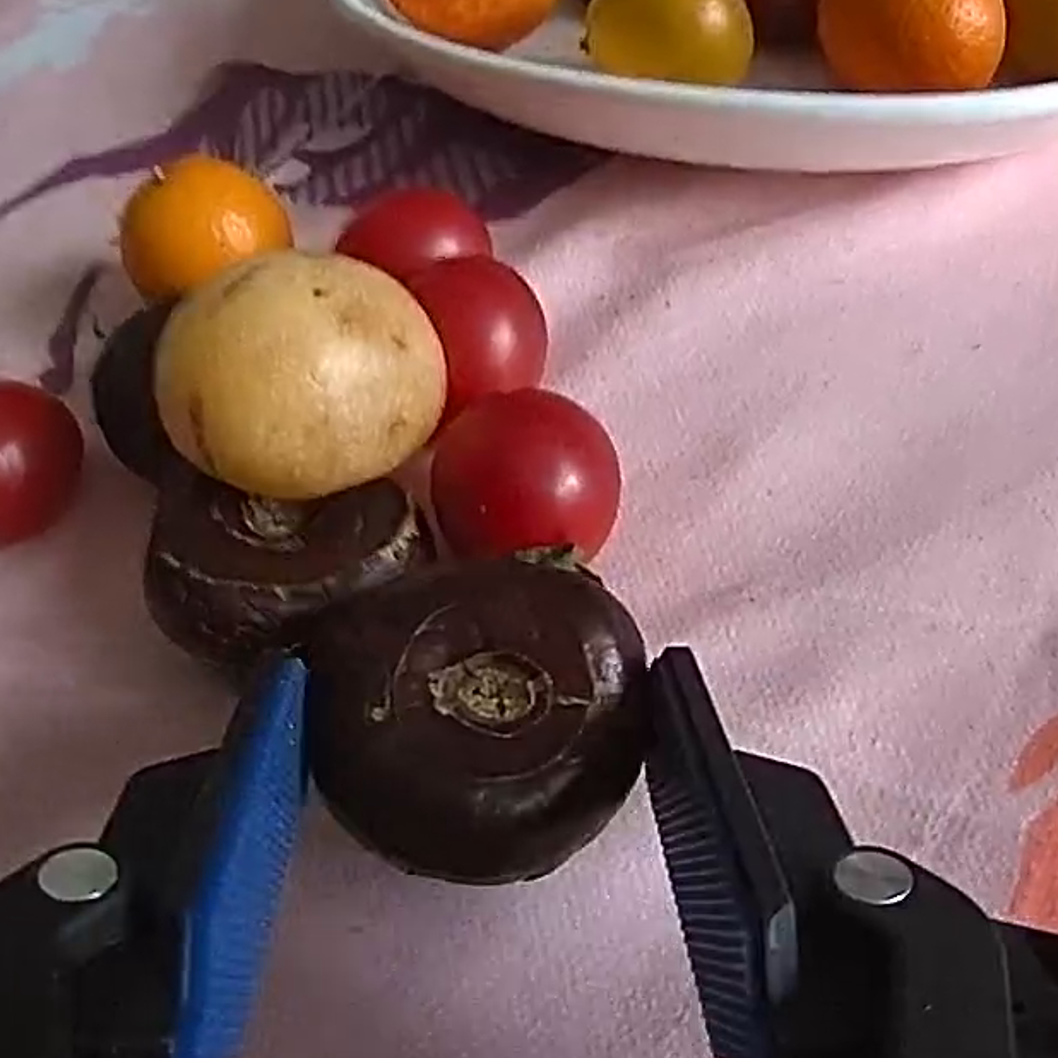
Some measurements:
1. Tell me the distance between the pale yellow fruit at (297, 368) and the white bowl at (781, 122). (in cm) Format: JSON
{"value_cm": 10.6}
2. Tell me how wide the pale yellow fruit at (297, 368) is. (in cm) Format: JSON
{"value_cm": 4.1}
